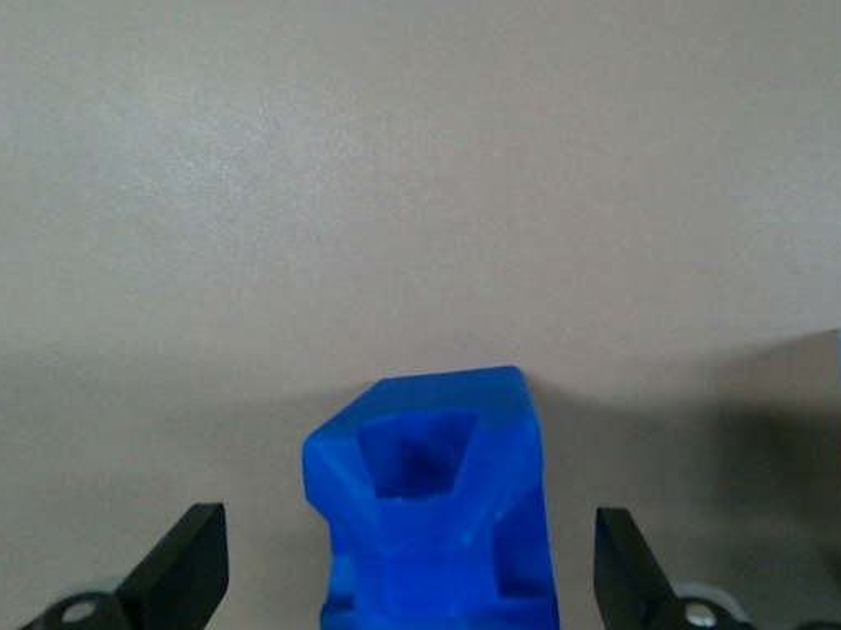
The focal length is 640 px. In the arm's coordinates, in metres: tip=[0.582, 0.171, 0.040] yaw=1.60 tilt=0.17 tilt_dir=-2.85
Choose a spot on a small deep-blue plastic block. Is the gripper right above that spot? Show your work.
Small deep-blue plastic block: pixel (430, 537)
Where the gripper would land: (421, 506)
Offset right in the image ≈ 0.006 m
Offset up in the image ≈ 0.009 m, ignoring height (the point only appears below the landing spot because of the viewpoint)
Image right, in the arm's axes = (cos(yaw), sin(yaw)) = (cos(1.60), sin(1.60)) = (-0.029, 1.000)
Image up, in the arm's axes = (-sin(yaw), cos(yaw)) = (-1.000, -0.029)
Move = offset right · image right + offset up · image up = 0.006 · (-0.029, 1.000) + 0.009 · (-1.000, -0.029) = (-0.009, 0.006) m
Target = tip + move = (0.582, 0.171) + (-0.009, 0.006) = (0.573, 0.177) m
Length of the move = √((-0.009)² + 0.006²) = 0.011 m
Lined up (within 0.02 m)? 0.011 < 0.02, so yes
